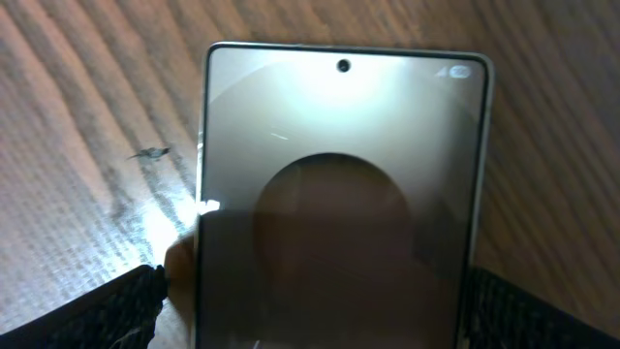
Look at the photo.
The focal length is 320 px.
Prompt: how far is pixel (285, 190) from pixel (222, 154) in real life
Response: 2.1 cm or so.

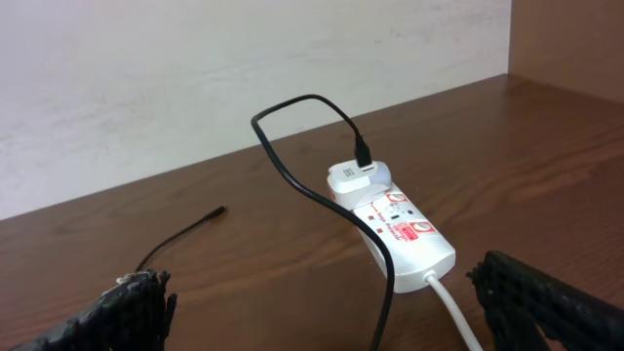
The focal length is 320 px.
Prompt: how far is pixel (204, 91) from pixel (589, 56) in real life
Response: 62.0 cm or so.

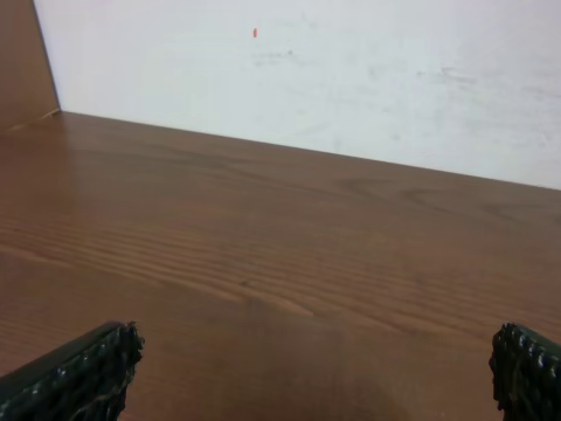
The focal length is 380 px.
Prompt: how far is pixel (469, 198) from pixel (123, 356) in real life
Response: 51.9 cm or so.

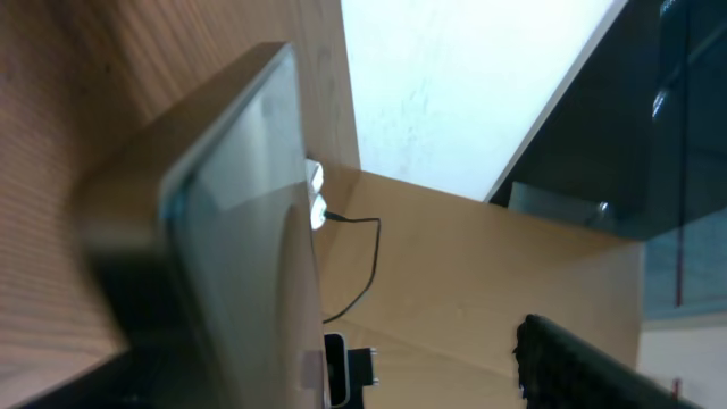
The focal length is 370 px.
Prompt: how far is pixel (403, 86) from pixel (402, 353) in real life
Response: 61.6 cm or so.

